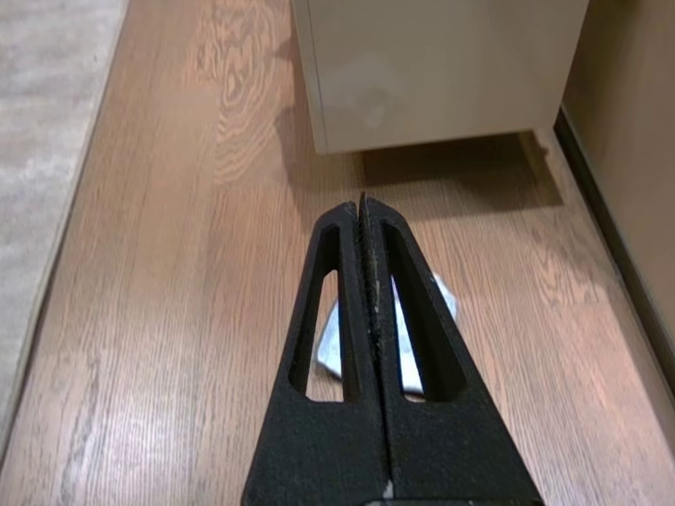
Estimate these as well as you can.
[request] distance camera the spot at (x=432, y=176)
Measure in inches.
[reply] Roughly 40.3 in.
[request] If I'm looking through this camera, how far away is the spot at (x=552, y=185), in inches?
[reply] 39.4 in or so.
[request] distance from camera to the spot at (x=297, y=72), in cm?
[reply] Roughly 122.8 cm.
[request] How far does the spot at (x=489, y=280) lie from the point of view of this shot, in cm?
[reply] Its depth is about 89.0 cm.
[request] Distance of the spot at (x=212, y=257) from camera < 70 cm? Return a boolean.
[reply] False
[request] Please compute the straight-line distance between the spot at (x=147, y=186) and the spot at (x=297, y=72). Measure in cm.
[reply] My estimate is 41.4 cm.
